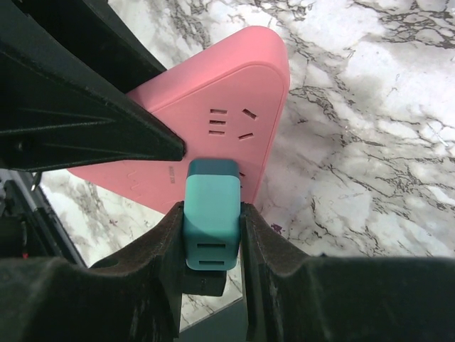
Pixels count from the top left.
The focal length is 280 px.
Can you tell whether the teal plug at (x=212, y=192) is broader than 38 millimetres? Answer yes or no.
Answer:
no
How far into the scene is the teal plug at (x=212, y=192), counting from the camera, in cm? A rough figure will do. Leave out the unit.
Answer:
13
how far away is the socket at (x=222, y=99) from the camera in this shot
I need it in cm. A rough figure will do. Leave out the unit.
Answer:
12
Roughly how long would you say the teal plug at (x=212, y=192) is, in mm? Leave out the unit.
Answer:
54
